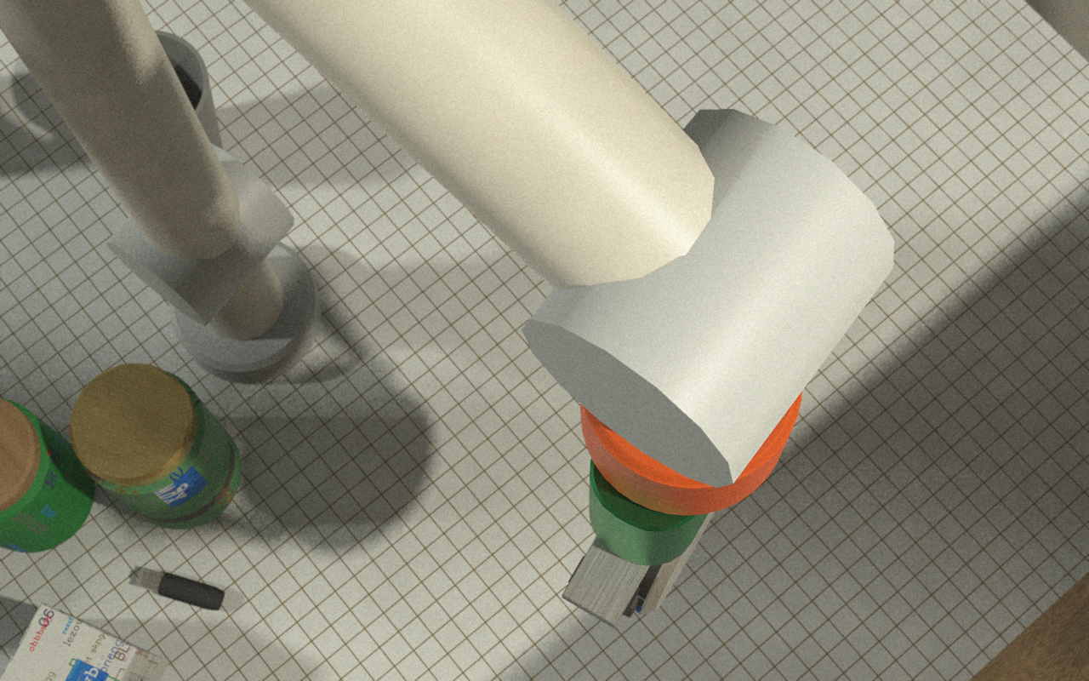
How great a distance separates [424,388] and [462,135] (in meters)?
0.627

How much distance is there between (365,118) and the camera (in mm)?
1055

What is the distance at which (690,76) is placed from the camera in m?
1.064

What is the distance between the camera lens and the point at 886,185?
1040mm

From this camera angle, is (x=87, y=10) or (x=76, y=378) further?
(x=76, y=378)

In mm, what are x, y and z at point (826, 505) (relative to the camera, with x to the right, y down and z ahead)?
(177, 104, 976)

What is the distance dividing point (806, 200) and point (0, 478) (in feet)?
1.979

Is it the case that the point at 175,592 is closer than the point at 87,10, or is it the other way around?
the point at 87,10

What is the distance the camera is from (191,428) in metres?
0.855

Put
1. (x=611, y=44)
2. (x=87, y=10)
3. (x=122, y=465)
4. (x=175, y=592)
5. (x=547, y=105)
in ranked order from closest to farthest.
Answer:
(x=547, y=105) < (x=87, y=10) < (x=122, y=465) < (x=175, y=592) < (x=611, y=44)

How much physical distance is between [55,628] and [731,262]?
0.612 metres

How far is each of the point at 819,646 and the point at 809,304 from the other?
1.944ft

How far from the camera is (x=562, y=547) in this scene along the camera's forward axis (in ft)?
3.177

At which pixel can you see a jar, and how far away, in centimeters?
[155,446], 84.9 centimeters

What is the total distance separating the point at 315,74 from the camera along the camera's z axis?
106.5cm

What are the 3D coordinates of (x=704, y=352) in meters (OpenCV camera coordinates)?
(0.040, 0.003, 0.388)

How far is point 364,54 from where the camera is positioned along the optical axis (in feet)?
1.221

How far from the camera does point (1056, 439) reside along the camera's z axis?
0.988 m
